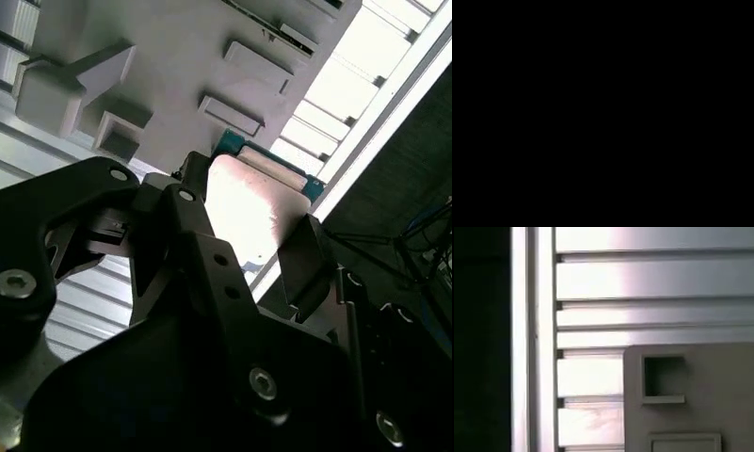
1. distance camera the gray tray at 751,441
Roughly 33.1 centimetres
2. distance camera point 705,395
Roughly 34.2 centimetres
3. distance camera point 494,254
Roughly 129.1 centimetres
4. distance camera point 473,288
Roughly 129.4 centimetres
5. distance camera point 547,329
Roughly 37.6 centimetres
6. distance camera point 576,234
Roughly 38.4 centimetres
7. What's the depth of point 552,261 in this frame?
Roughly 38.3 centimetres
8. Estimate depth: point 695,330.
Roughly 35.8 centimetres
